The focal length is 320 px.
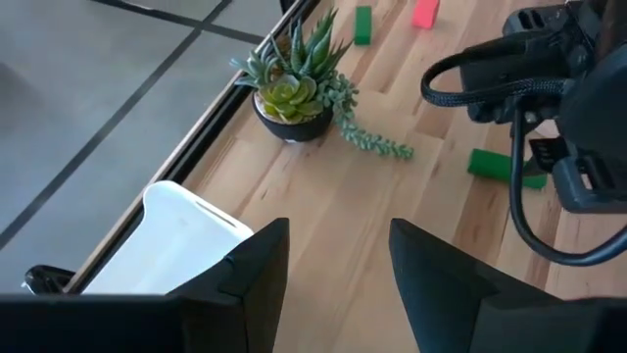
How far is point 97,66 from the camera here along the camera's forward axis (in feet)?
6.865

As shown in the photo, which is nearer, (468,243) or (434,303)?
(434,303)

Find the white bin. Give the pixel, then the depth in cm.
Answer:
[172,240], 35.6 cm

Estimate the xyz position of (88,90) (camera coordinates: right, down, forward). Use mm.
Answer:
(-1430, -559, 1979)

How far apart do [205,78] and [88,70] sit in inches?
34.51

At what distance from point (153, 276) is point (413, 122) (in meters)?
0.354

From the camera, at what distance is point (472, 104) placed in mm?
206

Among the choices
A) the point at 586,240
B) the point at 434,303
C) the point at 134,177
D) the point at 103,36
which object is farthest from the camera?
the point at 103,36

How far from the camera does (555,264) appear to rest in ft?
0.975

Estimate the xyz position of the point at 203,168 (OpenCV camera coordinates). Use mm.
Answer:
(-145, -15, 410)

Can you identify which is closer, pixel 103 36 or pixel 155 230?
pixel 155 230

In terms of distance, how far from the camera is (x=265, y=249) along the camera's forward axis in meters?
0.080

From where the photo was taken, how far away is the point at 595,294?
11.06 inches

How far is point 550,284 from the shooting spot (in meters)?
0.290

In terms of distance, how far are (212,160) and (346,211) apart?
18.9cm

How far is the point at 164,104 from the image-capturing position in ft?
6.002

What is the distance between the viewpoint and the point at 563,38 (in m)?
0.193

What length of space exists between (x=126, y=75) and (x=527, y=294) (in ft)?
7.909
